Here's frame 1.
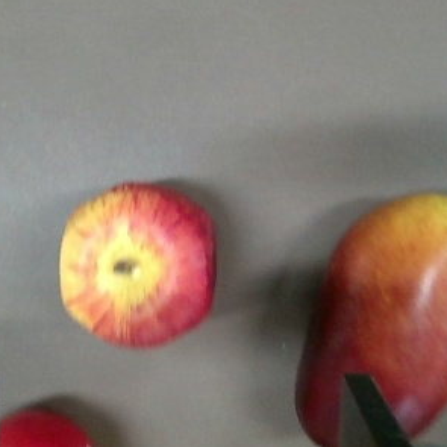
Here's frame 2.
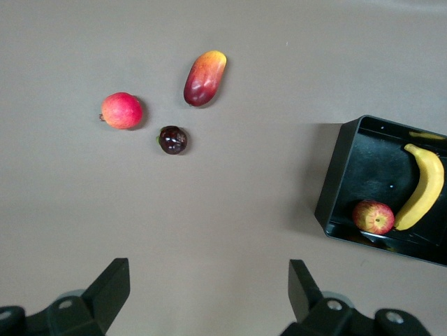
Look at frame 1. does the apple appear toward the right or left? Left
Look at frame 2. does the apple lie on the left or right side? Right
